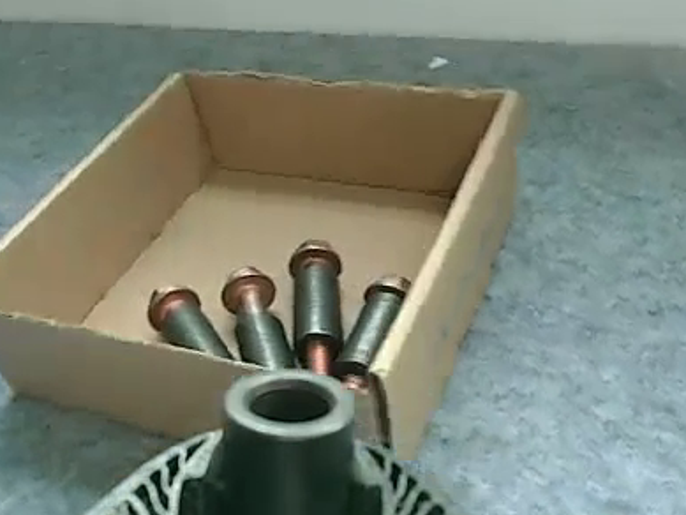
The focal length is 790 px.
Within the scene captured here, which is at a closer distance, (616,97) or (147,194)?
(147,194)

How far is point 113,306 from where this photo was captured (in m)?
0.317

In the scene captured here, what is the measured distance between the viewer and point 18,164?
42.5 cm

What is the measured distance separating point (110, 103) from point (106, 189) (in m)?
0.166

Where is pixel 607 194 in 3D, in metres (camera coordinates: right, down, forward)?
(0.109, -0.026, 0.333)

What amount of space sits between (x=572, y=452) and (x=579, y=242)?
102mm

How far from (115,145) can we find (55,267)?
0.056 metres

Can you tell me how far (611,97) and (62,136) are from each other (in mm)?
288

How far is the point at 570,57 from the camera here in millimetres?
427

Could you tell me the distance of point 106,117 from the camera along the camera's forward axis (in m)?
0.454

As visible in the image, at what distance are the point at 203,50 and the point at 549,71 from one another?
21.3 centimetres

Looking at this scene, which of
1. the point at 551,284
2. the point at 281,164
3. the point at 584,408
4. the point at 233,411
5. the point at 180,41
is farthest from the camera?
the point at 180,41

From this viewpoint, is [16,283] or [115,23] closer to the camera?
[16,283]

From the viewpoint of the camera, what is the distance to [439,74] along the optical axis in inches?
17.06

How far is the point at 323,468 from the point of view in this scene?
4.22 inches

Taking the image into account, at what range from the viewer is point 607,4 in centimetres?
42.1

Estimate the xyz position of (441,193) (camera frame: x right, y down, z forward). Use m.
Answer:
(0.042, -0.028, 0.345)

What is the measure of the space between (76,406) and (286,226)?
117 millimetres

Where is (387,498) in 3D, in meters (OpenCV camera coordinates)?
(0.006, 0.033, 0.109)

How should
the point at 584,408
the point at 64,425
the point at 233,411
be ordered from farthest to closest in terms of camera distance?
the point at 64,425
the point at 584,408
the point at 233,411

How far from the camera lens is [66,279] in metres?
0.301

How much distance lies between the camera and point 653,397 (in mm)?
250

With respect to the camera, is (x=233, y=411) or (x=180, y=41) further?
(x=180, y=41)
